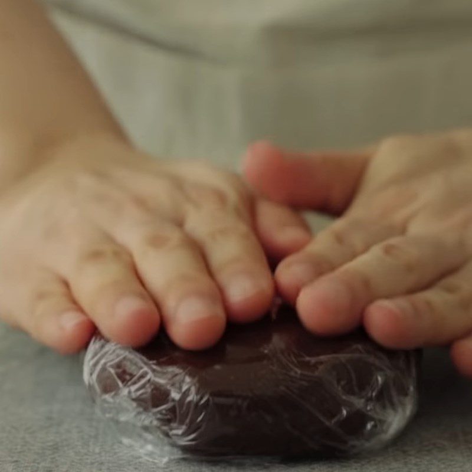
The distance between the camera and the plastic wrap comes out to 43.0 centimeters.
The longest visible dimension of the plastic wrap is 10.0 centimeters.
